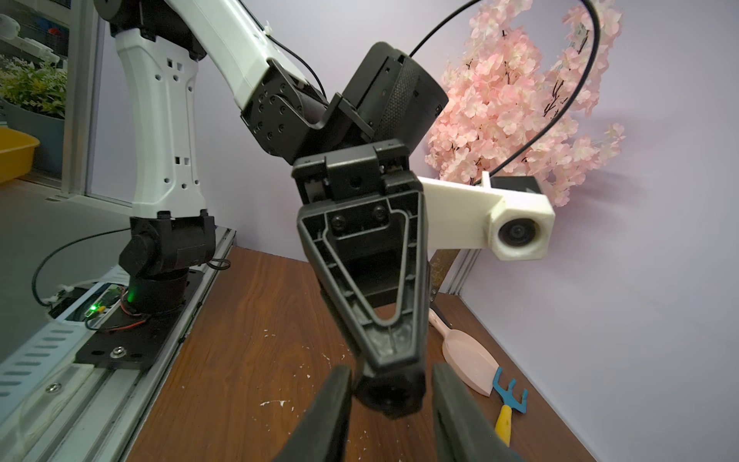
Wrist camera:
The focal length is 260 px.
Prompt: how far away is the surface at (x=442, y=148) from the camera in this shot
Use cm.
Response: 59.8 cm

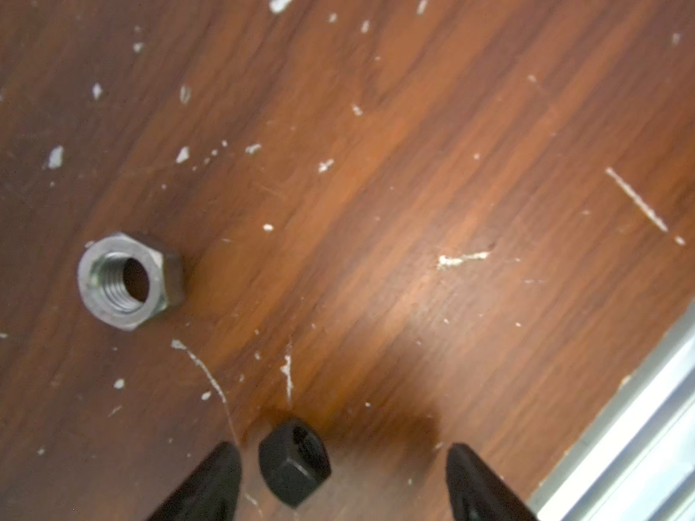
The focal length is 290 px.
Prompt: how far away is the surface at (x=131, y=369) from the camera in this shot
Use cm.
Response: 9.1 cm

